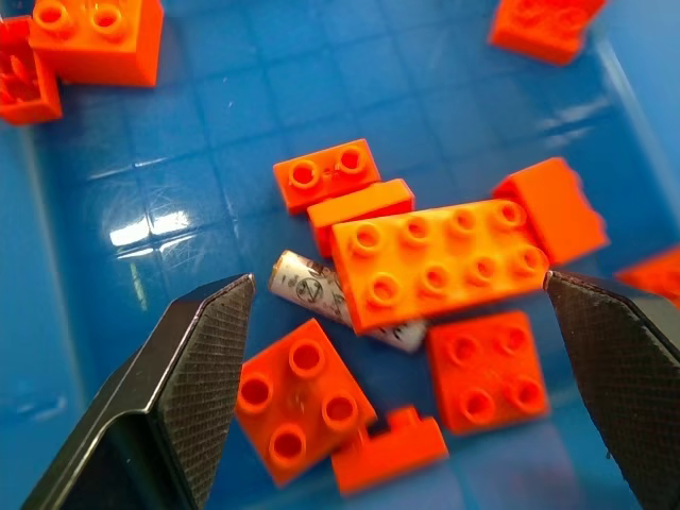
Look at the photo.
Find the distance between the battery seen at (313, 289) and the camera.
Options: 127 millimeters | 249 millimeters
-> 127 millimeters
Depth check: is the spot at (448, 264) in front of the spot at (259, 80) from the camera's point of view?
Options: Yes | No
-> Yes
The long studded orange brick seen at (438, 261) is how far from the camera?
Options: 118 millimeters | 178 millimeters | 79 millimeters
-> 118 millimeters
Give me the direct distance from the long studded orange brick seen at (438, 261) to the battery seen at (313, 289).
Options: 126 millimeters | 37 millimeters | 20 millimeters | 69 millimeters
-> 37 millimeters
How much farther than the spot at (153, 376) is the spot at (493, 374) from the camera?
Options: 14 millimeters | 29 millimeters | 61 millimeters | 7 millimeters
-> 61 millimeters
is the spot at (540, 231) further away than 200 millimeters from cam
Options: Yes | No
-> No
